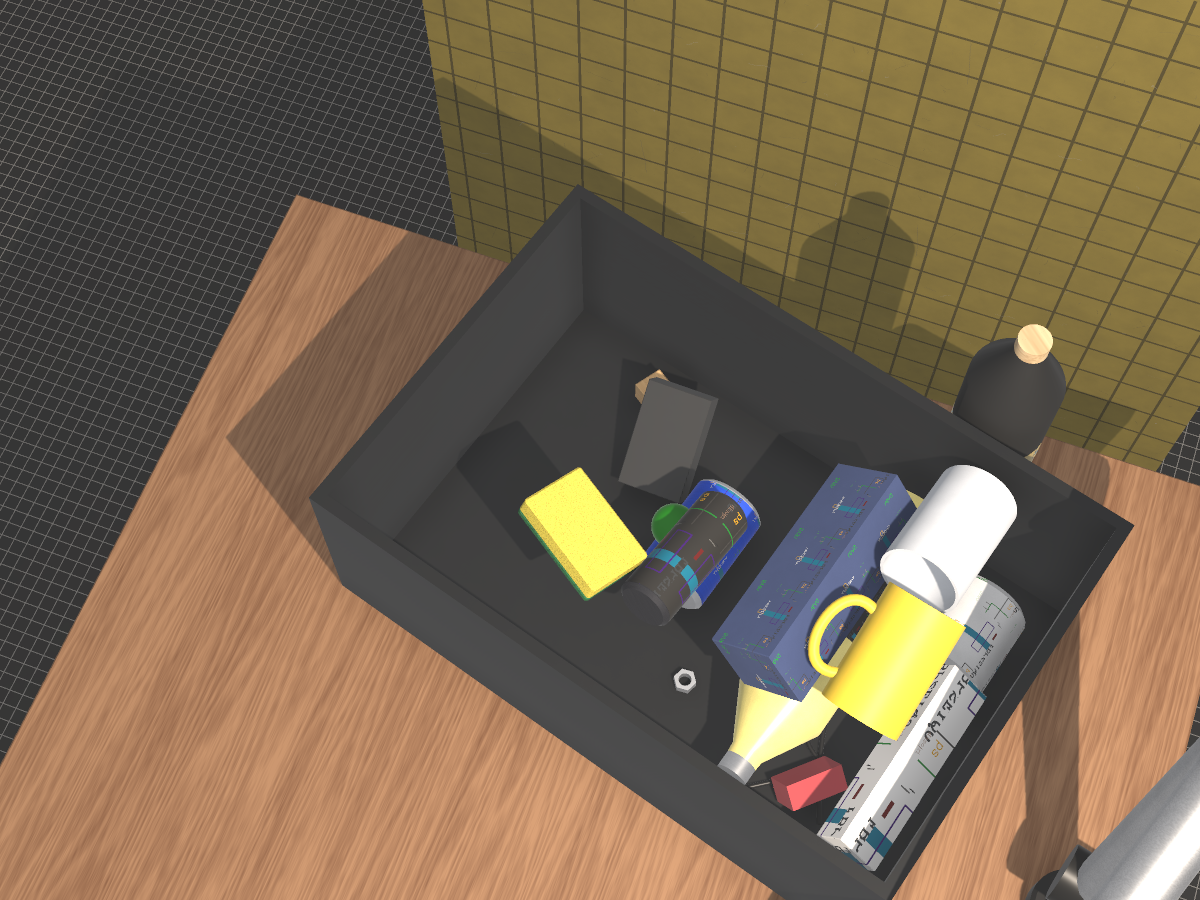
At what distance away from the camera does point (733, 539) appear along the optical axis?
5.468 feet

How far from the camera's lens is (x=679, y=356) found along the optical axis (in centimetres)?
186.1

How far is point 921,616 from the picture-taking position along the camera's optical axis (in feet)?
5.008

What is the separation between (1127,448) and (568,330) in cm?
101.2

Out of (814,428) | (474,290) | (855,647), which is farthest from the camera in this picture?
(474,290)

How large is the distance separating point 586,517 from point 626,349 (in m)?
0.320

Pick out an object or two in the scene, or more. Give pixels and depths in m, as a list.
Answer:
- box (902, 771): 1.584 m
- mug (950, 536): 1.570 m

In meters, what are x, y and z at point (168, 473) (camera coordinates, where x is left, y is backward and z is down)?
(0.438, -1.845, 0.024)

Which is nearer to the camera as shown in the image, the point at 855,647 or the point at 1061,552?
the point at 855,647

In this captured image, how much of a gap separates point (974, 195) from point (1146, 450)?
58.0 centimetres

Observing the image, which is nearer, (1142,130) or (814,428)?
(814,428)

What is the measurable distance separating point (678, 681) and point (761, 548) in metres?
0.165

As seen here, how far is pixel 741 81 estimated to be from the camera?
2126 millimetres

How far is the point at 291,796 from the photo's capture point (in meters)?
1.706

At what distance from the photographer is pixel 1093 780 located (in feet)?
5.606

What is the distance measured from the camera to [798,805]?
1.658 metres

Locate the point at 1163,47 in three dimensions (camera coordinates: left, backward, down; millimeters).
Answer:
(-566, -1826, -405)

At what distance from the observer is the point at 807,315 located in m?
2.545
